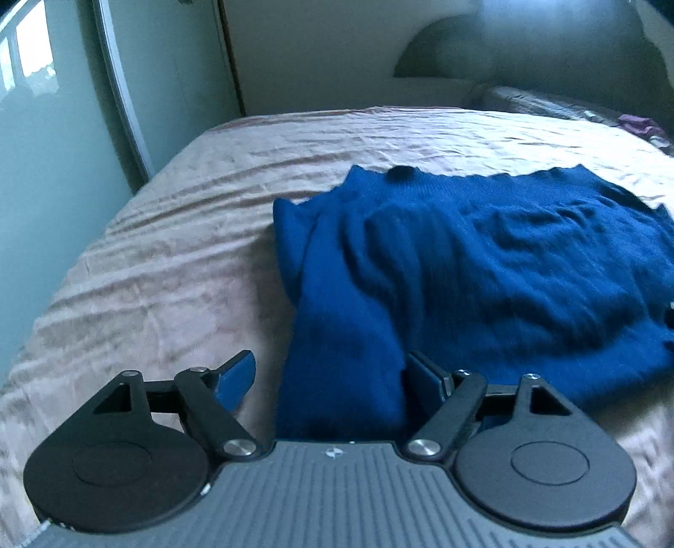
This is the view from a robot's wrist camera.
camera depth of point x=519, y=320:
6 inches
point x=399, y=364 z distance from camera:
6 inches
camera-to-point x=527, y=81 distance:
39 inches
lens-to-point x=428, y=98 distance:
46 inches
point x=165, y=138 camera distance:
31 inches
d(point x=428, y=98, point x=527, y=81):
20 inches
